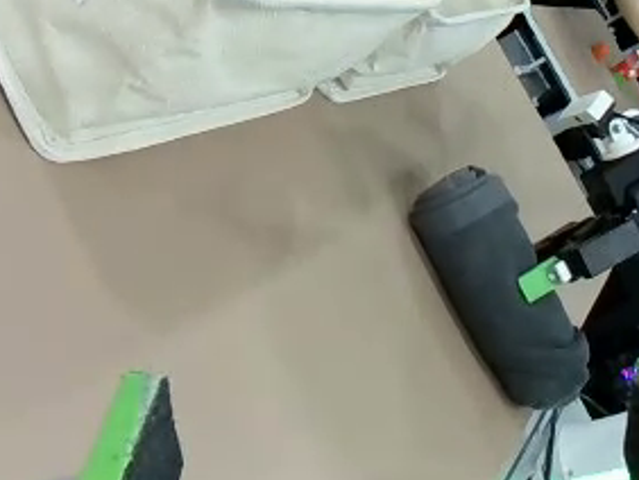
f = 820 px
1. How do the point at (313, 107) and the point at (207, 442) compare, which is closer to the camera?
the point at (207, 442)
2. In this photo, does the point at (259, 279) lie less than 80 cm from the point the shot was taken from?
yes
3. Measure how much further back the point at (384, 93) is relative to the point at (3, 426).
~42.9 cm
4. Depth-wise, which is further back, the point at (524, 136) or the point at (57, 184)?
the point at (524, 136)
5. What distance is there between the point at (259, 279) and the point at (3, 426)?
~20.0 cm
